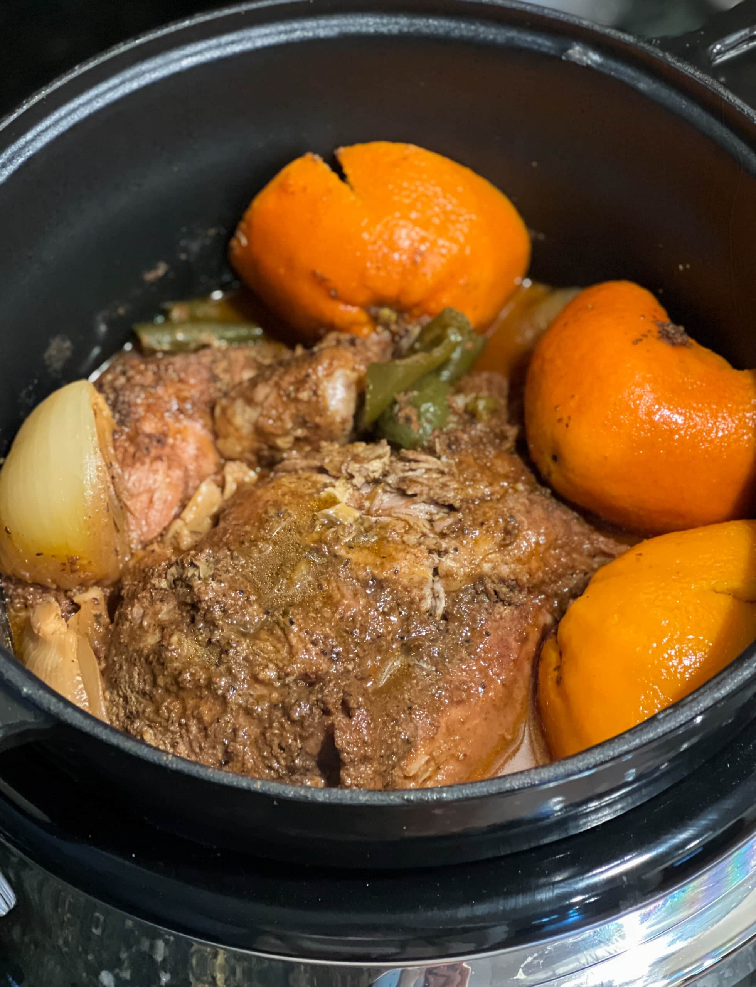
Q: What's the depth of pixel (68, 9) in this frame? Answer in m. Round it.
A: Around 0.51 m.
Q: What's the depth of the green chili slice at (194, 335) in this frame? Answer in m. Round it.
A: Around 0.46 m.
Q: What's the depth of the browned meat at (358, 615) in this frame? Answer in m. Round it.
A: Around 0.36 m.
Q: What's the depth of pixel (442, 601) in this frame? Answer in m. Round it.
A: Around 0.37 m.
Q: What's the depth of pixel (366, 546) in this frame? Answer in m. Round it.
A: Around 0.37 m.
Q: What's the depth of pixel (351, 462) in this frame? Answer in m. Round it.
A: Around 0.39 m.
